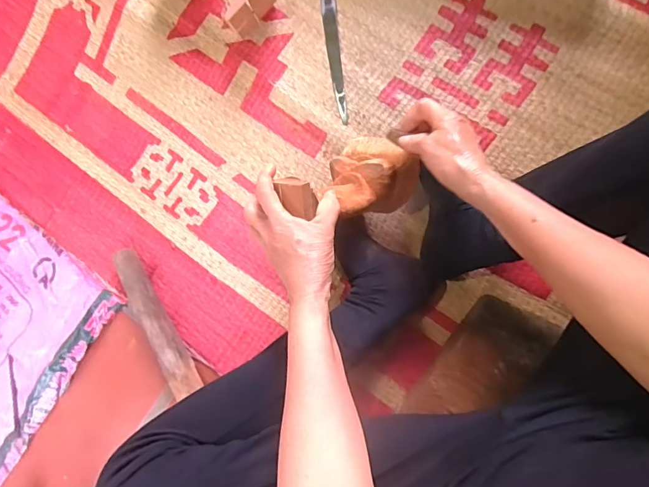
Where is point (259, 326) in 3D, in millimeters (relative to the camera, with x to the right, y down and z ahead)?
(-96, 122, 668)

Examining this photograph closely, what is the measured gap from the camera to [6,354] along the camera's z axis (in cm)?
74.4

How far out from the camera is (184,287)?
685mm

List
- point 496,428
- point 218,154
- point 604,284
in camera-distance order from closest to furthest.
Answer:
1. point 604,284
2. point 496,428
3. point 218,154

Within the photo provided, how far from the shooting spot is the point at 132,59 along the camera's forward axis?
0.663 meters

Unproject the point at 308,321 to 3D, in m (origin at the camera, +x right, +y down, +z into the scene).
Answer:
(-0.014, 0.073, 0.421)

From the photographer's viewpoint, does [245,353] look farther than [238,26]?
Yes

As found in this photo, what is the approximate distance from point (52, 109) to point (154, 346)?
40.2 centimetres

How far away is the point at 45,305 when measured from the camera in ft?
2.356

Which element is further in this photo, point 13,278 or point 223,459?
point 13,278

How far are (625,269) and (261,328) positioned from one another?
0.481 meters

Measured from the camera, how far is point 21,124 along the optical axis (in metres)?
0.706

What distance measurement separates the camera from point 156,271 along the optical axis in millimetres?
688

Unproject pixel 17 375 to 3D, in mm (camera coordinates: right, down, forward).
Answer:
(-496, 210, 744)

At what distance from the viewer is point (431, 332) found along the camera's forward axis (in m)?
0.614

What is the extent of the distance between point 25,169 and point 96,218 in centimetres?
14.7

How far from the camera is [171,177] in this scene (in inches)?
26.14

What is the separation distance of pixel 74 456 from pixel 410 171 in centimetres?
69.8

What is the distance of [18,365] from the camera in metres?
0.740

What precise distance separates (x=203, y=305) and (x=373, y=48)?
45.8 centimetres

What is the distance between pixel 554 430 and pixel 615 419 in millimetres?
48

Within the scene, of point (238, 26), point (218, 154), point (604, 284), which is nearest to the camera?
point (604, 284)

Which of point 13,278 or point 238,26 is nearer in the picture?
point 238,26
